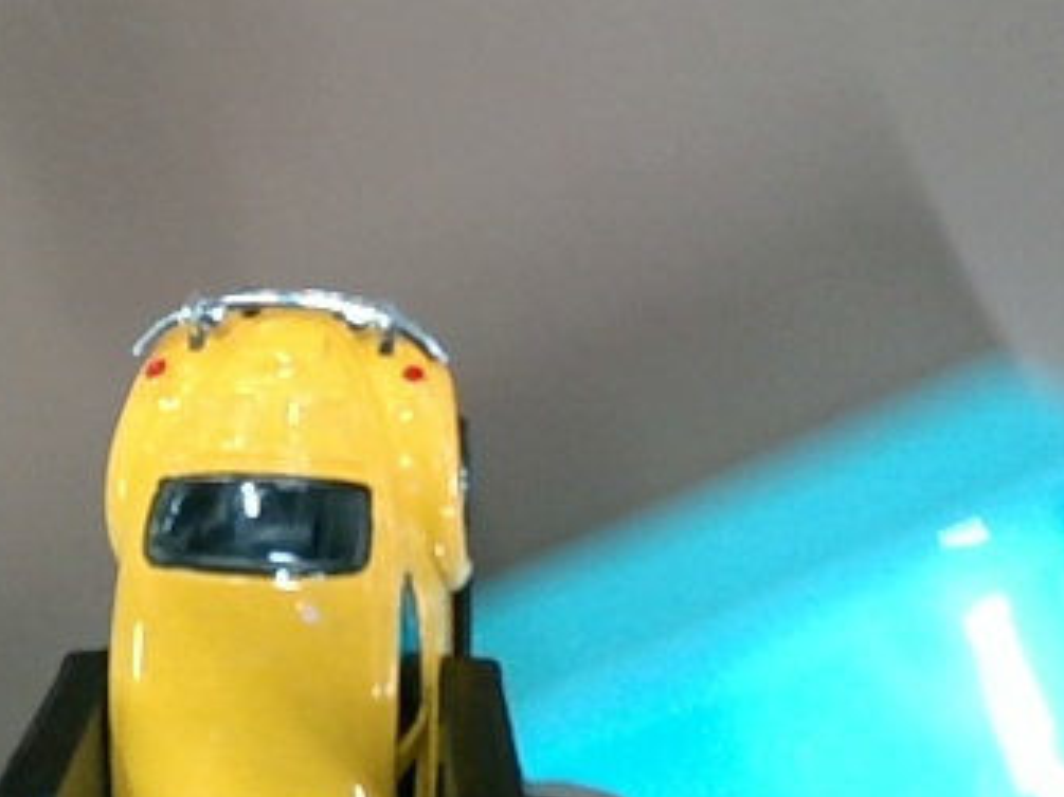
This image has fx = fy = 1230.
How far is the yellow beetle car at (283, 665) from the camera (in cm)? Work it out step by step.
True size ≈ 3.7 cm
Edge pixels: (112, 665), (436, 665)
Size in pixels = 436 − 112 = 324 px
Depth = focal length × true size ÷ size in pixels = 1230 × 3.7 ÷ 324 = 14.0 cm
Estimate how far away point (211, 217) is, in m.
0.335
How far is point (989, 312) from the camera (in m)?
0.316
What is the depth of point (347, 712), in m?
0.136
